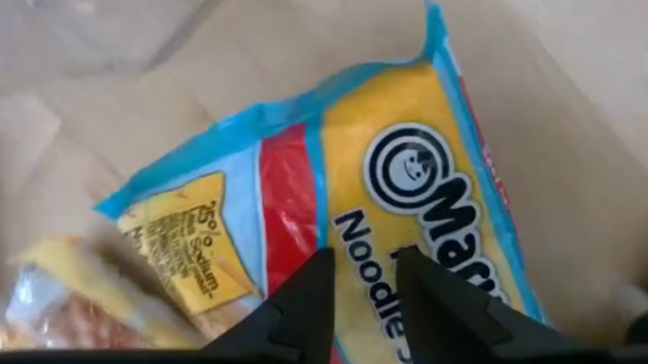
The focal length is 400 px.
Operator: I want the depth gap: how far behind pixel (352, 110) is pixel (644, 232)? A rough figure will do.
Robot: approximately 3cm
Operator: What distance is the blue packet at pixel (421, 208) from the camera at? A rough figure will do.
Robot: approximately 10cm
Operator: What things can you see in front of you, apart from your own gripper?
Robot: A noodle packet, part of another package, and something clear at the top left
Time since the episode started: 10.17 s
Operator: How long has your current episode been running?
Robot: 10.17 s
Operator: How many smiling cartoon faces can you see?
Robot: One
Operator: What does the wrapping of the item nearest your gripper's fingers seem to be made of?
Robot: It seems to be made of thin, flexible plastic film.
